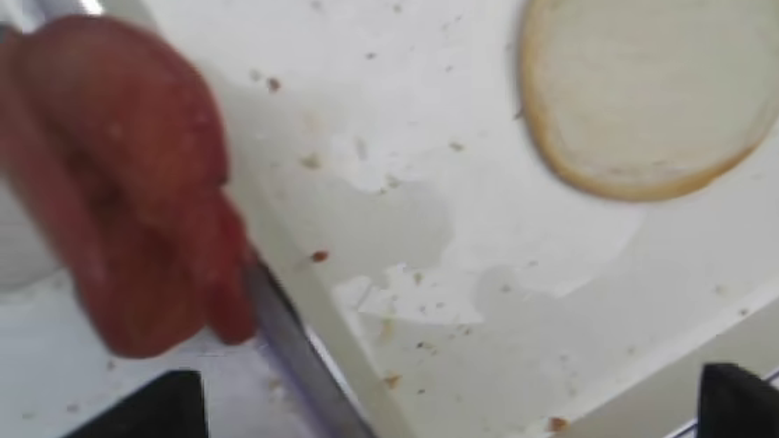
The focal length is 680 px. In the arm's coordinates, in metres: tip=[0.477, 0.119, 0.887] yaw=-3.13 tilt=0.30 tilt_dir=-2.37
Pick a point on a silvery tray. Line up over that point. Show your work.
Silvery tray: at (462, 416)
Spot straight below the gripper: (377, 287)
Gap right in the image ≈ 0.028 m
Gap up in the image ≈ -0.048 m
Image right, in the arm's axes = (cos(yaw), sin(yaw)) = (cos(-3.13), sin(-3.13)) = (-1.000, -0.012)
Image up, in the arm's axes = (-sin(yaw), cos(yaw)) = (0.012, -1.000)
Move = gap right × image right + gap up × image up = 0.028 × (-1.000, -0.012) + (-0.048) × (0.012, -1.000) = (-0.029, 0.048) m
New position = tip + move = (0.477, 0.119) + (-0.029, 0.048) = (0.448, 0.167) m
Distance to move = √((-0.029)² + 0.048²) = 0.056 m
Lined up already (within 0.02 m)? 0.056 ≥ 0.02, so no
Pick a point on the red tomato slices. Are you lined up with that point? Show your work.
Red tomato slices: at (119, 191)
Spot straight below the gripper: (377, 287)
Gap right in the image ≈ -0.067 m
Gap up in the image ≈ 0.036 m
Image right, in the arm's axes = (cos(yaw), sin(yaw)) = (cos(-3.13), sin(-3.13)) = (-1.000, -0.012)
Image up, in the arm's axes = (-sin(yaw), cos(yaw)) = (0.012, -1.000)
Move = gap right × image right + gap up × image up = -0.067 × (-1.000, -0.012) + 0.036 × (0.012, -1.000) = (0.067, -0.035) m
New position = tip + move = (0.477, 0.119) + (0.067, -0.035) = (0.544, 0.084) m
Distance to move = √(0.067² + (-0.035)²) = 0.076 m
Lined up (within 0.02 m)? 0.076 ≥ 0.02, so no
